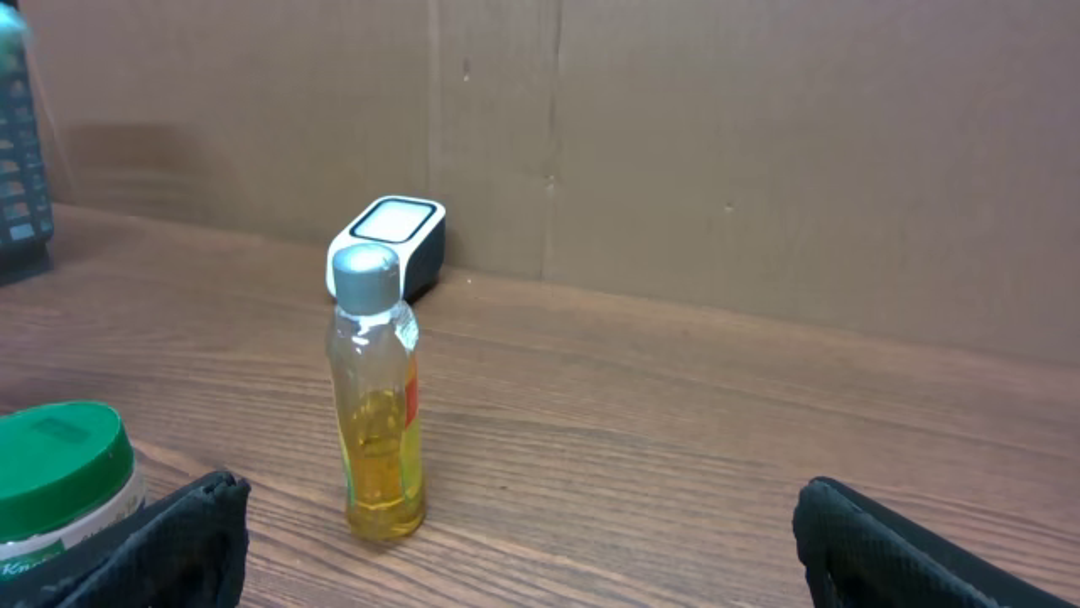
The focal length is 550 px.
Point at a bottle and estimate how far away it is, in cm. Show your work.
Position in the image: (373, 336)
Edges: (334, 393), (415, 390)
Apparent size = √((415 - 334)² + (393 - 390)²) = 81 px
Actual size ≈ 4.0 cm
Distance from the camera = focal length × actual size / apparent size = 550 × 4.0 / 81 = 27.2 cm
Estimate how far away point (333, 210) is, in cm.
71.0
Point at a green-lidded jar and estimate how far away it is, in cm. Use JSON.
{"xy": [73, 488], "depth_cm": 22.8}
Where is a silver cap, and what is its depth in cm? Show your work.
Position in the image: (365, 262)
Edges: (364, 243), (369, 312)
Apparent size = √((369 - 364)² + (312 - 243)²) = 69 px
Actual size ≈ 3.3 cm
Distance from the camera = focal length × actual size / apparent size = 550 × 3.3 / 69 = 26.3 cm
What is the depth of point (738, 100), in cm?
53.0
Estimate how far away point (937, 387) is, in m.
0.49
